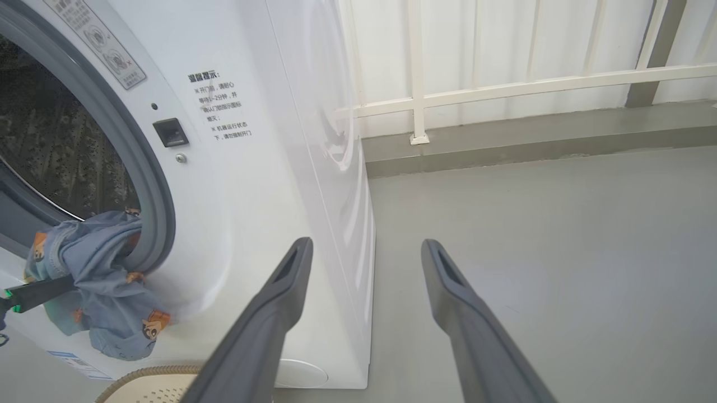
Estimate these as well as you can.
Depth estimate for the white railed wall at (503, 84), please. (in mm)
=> 908 millimeters
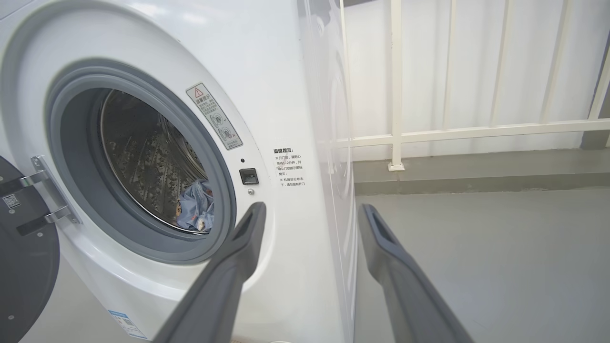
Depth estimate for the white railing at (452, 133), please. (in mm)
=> 926 millimeters
